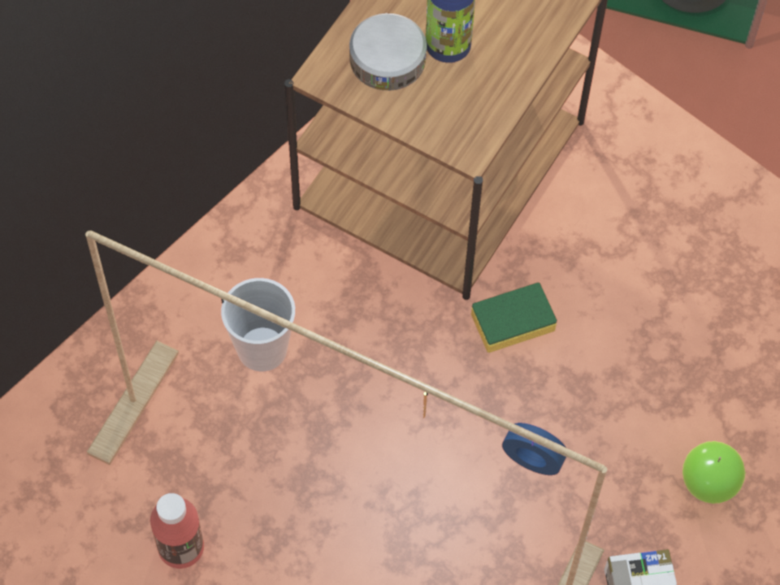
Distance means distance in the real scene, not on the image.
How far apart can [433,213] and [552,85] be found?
0.748ft

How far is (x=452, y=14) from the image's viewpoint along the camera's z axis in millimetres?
1998

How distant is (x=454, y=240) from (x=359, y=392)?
9.13 inches

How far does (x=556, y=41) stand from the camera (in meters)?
2.094

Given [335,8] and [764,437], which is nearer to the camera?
[764,437]

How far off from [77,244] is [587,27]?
1189 mm

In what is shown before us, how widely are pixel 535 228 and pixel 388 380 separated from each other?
0.900 ft

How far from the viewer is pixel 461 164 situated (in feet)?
6.616

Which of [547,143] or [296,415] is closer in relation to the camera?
[296,415]

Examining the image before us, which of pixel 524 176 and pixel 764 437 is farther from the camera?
pixel 524 176

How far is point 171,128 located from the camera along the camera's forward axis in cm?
265.9

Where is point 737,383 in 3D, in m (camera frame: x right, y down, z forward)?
(0.409, 0.107, 2.197)

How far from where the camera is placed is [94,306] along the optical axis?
2829mm

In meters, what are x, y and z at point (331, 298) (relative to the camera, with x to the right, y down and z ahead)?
(-0.070, 0.007, 2.243)

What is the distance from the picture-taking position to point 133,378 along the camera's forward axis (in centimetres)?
217.7

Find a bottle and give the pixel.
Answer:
(177,531)

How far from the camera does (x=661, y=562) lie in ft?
6.712

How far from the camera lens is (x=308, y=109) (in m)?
2.981

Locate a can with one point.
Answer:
(387, 52)
